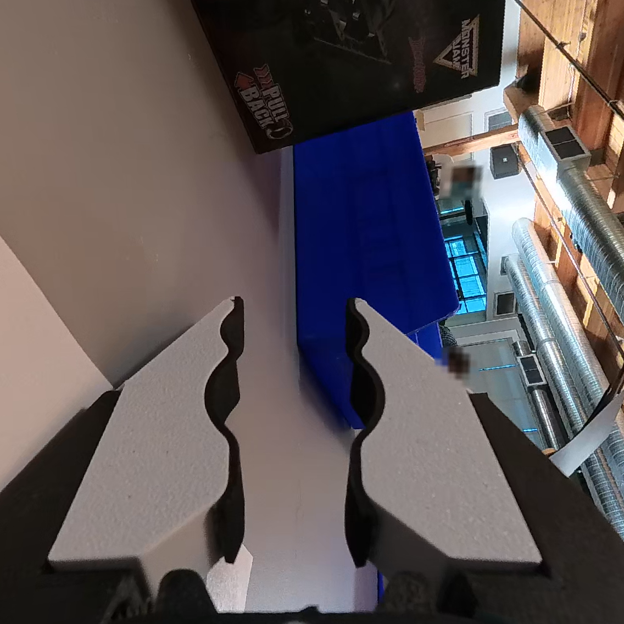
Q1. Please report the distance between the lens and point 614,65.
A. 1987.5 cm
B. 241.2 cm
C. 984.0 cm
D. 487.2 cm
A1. D.

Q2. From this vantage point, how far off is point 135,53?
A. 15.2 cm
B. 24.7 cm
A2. A.

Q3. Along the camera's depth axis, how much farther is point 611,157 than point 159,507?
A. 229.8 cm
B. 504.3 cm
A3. B.

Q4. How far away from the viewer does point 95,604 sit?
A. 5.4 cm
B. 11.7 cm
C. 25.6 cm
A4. A.

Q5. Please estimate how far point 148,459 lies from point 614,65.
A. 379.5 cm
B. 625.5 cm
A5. B.

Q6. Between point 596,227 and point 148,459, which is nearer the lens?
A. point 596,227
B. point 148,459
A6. B.

